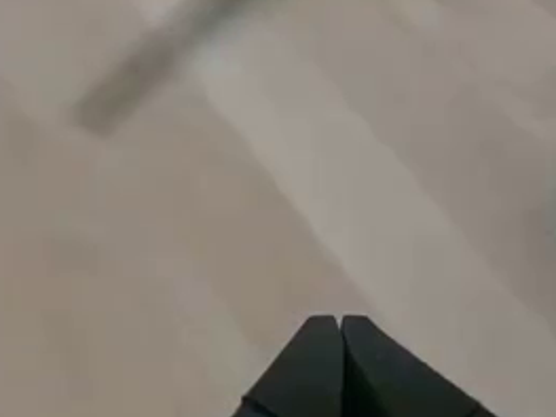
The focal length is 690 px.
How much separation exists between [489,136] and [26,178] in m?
0.21

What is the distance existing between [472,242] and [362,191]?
0.160 ft

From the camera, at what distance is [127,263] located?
0.951 feet

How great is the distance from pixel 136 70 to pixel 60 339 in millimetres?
133

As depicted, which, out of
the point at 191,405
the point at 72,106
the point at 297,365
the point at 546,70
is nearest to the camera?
the point at 297,365

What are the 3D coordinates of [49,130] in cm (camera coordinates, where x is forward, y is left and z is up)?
(32.6, 11.0, 3.7)

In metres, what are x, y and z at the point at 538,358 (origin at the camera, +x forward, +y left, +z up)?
(0.244, -0.094, -0.054)

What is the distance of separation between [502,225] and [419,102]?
0.215ft

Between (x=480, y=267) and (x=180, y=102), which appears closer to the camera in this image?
(x=480, y=267)

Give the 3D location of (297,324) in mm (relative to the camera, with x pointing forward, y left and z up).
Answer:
(266, -7, -46)

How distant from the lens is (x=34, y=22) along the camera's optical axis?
0.36 m

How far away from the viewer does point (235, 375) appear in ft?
0.86

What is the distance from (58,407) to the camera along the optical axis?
27.0 centimetres

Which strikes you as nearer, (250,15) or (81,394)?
(81,394)

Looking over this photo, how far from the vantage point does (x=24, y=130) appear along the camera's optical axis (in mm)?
329

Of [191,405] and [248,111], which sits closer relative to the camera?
[191,405]

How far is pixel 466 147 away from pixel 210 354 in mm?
134

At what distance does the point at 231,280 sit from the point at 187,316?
23mm

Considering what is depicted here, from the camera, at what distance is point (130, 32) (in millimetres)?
341

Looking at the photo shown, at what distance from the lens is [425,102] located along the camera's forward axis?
0.29 meters

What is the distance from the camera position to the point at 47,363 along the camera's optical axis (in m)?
0.28

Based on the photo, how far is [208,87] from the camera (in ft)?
1.05

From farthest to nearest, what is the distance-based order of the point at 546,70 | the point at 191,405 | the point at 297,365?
the point at 546,70, the point at 191,405, the point at 297,365
